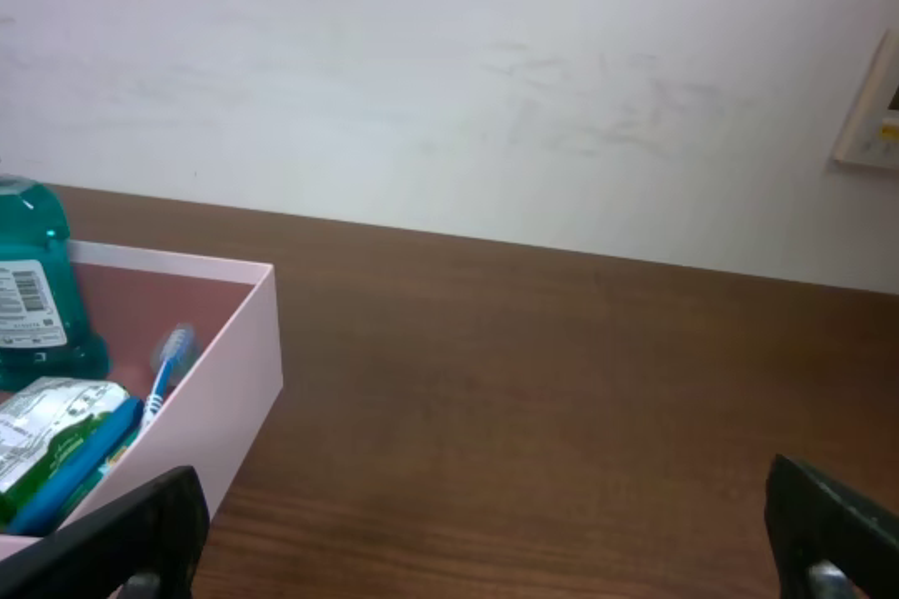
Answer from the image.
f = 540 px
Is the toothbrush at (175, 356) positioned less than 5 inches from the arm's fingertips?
No.
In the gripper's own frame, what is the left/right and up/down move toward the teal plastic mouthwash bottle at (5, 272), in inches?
Left: 9.8 inches, then down: 1.4 inches.
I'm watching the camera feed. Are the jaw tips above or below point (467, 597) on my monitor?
Above.
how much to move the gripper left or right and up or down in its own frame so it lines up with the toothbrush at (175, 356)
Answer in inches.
Left: 6.8 inches, then down: 3.7 inches.
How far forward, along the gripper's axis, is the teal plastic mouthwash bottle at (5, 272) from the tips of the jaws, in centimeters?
19.3 centimeters.
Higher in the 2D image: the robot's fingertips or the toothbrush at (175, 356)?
The toothbrush at (175, 356).
